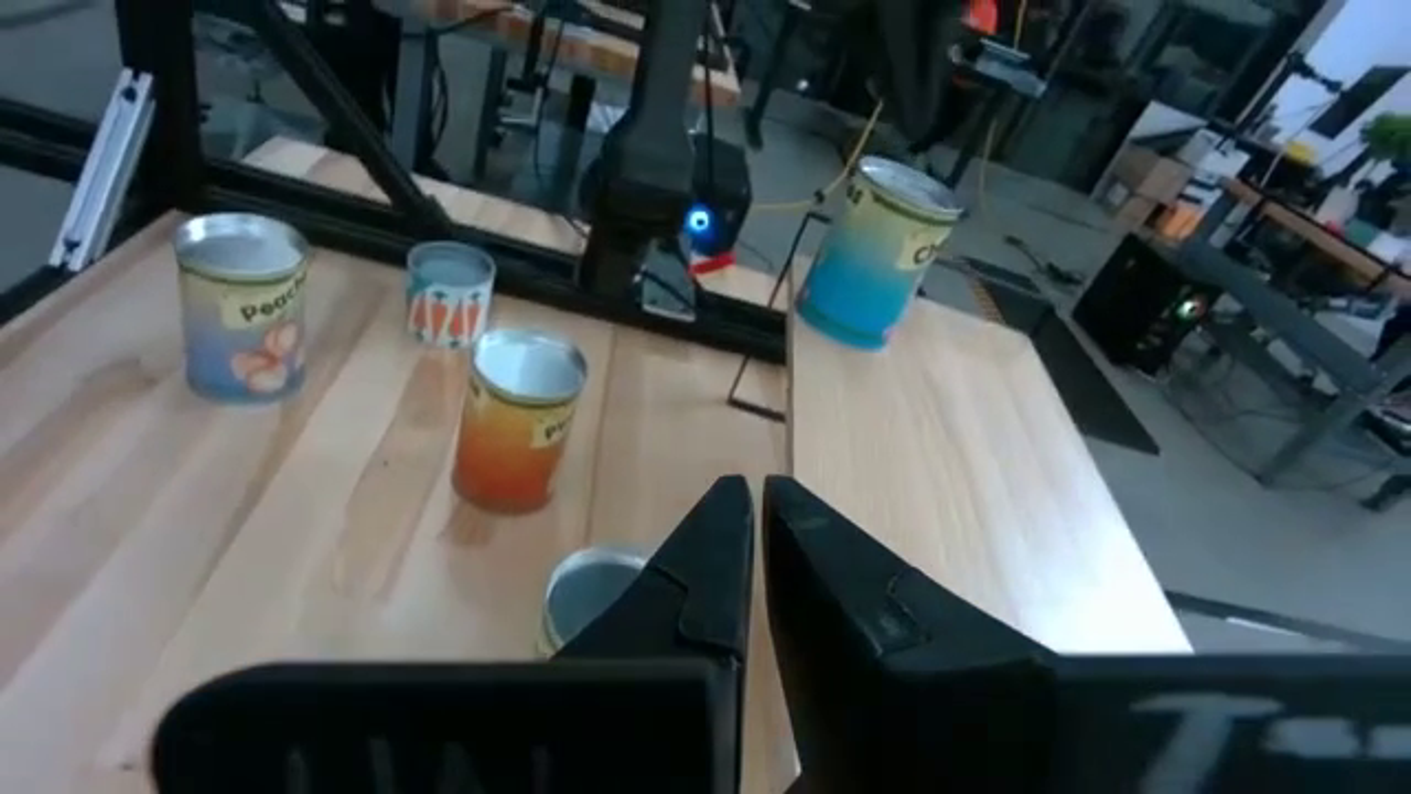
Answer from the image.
Question: Depth of the carrot can at (x=525, y=362) from the viewer in mm?
Answer: 415 millimeters

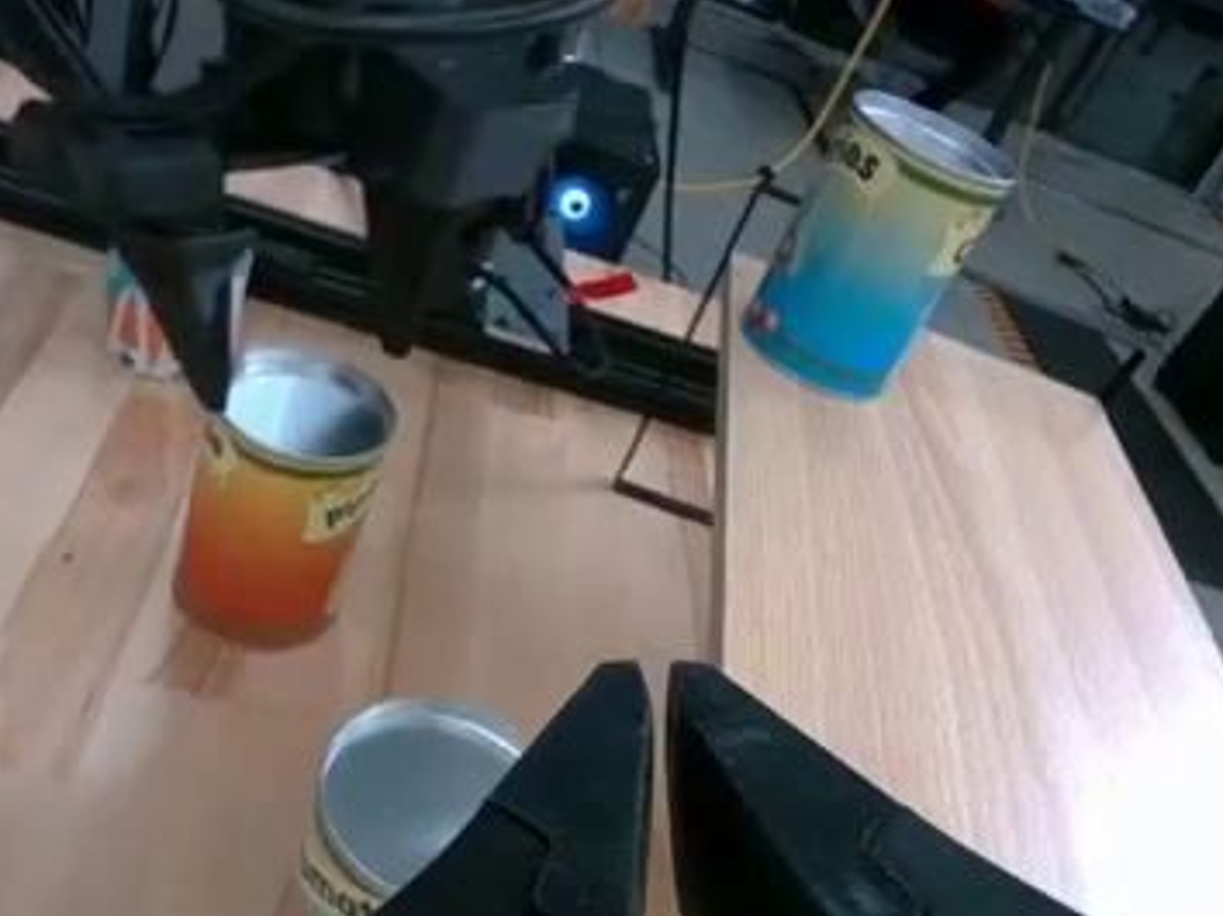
Question: Depth of the carrot can at (x=295, y=437) from the viewer in mm?
Answer: 393 millimeters

